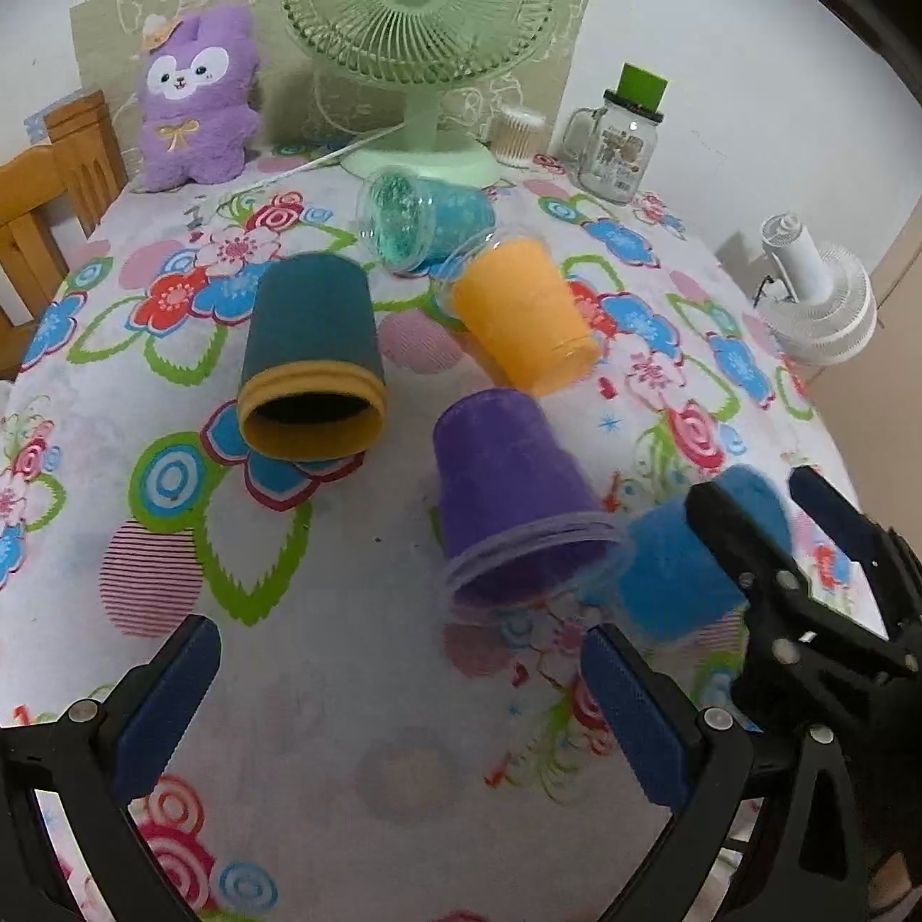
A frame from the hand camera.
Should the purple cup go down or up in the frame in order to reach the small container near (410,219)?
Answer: up
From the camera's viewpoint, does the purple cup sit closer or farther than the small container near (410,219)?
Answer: closer
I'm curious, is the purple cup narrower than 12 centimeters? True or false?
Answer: true
